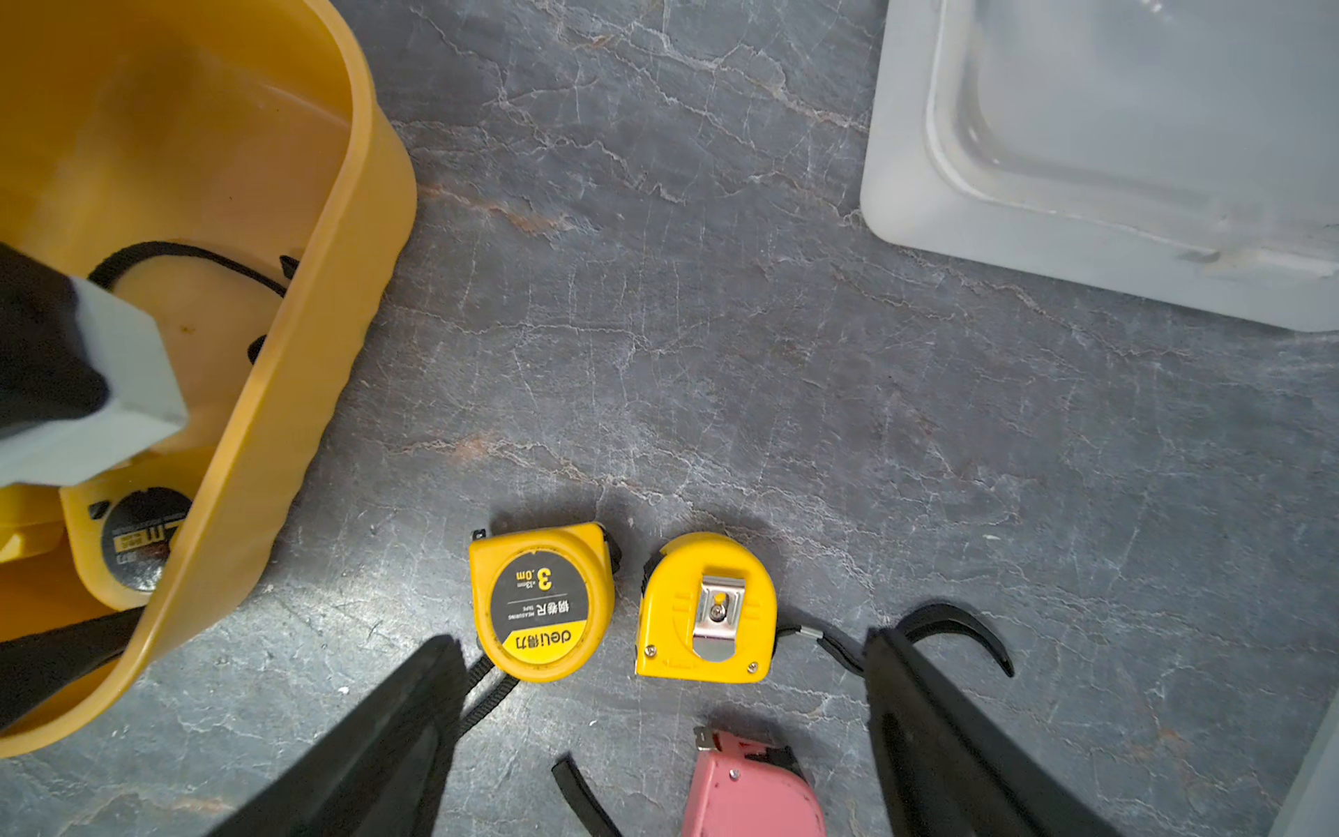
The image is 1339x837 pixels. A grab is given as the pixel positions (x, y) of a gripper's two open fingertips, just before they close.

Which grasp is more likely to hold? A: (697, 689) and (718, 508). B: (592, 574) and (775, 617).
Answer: A

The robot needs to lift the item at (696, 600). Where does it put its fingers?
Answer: [[677, 513], [730, 695]]

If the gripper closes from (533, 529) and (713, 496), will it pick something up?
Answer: No

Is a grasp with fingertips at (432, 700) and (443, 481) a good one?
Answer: No

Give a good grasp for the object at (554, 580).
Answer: [[547, 685], [566, 483]]

